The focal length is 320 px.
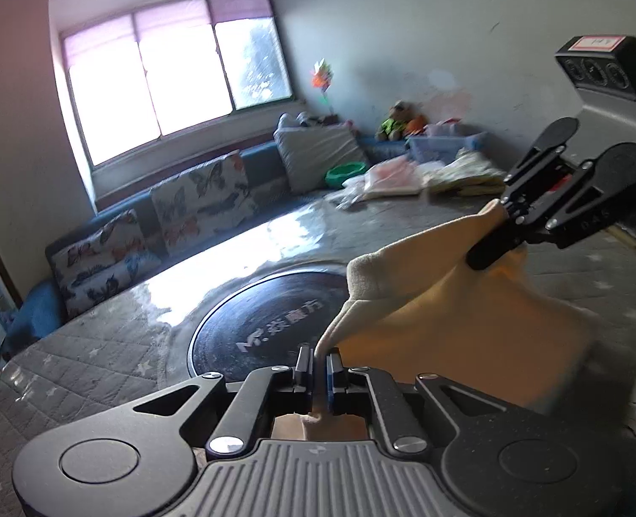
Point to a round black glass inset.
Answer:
(271, 324)

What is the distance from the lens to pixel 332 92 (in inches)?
97.26

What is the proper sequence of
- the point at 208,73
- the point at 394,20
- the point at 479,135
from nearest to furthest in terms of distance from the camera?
the point at 479,135 → the point at 394,20 → the point at 208,73

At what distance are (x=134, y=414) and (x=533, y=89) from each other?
75.68 inches

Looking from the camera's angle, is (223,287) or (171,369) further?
(223,287)

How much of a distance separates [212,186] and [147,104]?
4.227 ft

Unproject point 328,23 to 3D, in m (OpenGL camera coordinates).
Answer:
(0.084, 1.964, -2.083)

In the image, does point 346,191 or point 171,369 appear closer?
point 171,369

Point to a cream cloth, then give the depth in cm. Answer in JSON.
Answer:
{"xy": [457, 315], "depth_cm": 16.9}

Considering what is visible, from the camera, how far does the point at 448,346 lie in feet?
0.534

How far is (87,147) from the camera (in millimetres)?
1960

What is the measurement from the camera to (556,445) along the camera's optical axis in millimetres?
44

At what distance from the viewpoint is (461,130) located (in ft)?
5.192

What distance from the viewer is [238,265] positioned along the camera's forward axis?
0.534 meters

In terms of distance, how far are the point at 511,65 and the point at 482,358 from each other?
183.7 centimetres

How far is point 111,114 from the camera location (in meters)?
2.019

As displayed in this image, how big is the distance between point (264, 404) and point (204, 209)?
6.037ft

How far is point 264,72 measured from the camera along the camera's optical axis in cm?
266.6

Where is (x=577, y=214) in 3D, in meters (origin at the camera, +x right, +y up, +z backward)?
(0.146, 0.028, -0.131)
